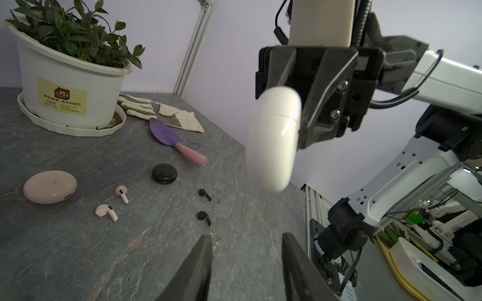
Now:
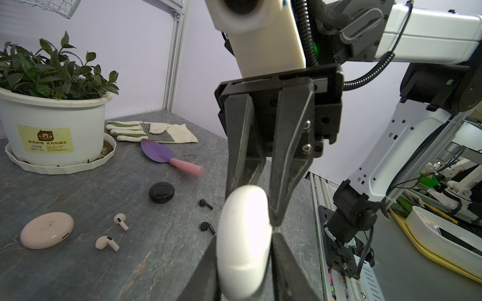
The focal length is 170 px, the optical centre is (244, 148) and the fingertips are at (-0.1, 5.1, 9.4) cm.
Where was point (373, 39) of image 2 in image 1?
[403, 75]
